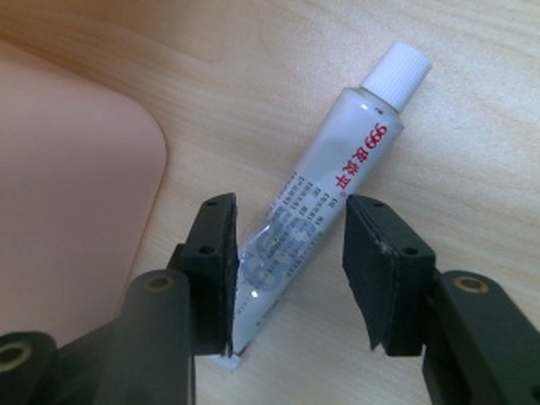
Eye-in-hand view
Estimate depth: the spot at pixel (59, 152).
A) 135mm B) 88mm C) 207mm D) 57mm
B) 88mm
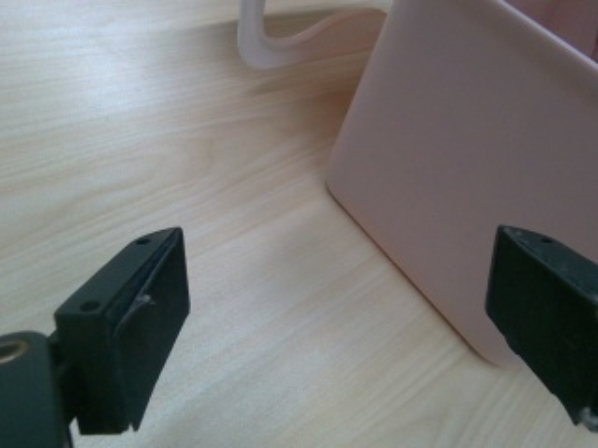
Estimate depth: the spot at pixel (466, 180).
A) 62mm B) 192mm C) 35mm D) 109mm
B) 192mm
